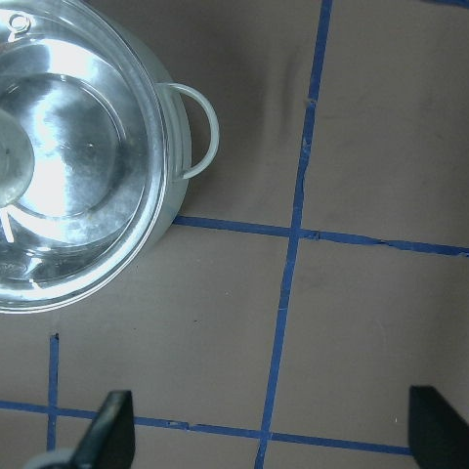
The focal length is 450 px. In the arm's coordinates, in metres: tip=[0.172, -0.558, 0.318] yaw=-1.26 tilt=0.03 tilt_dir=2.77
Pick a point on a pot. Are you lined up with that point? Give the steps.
Pot: pixel (55, 136)
Where the gripper would land: (252, 248)
Gap right in the picture ≈ -0.170 m
Gap up in the picture ≈ 0.114 m
Picture right, in the arm's axes = (cos(yaw), sin(yaw)) = (cos(-1.26), sin(-1.26)) = (0.306, -0.952)
Picture up, in the arm's axes = (-sin(yaw), cos(yaw)) = (0.952, 0.306)
Move = gap right × picture right + gap up × picture up = -0.170 × (0.306, -0.952) + 0.114 × (0.952, 0.306) = (0.057, 0.197) m
New position = tip + move = (0.172, -0.558) + (0.057, 0.197) = (0.229, -0.361) m
Distance to move = √(0.057² + 0.197²) = 0.205 m
Lined up (within 0.02 m)? 0.205 ≥ 0.02, so no
